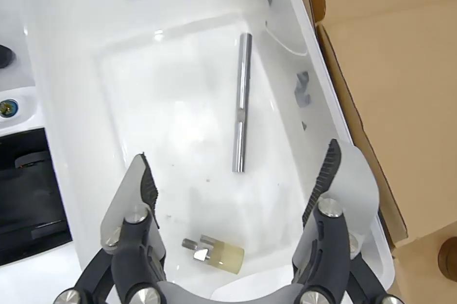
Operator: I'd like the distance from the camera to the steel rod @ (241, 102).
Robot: 24.6 cm
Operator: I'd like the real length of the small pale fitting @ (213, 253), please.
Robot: 6.1 cm
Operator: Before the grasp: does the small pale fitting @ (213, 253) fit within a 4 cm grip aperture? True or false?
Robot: true
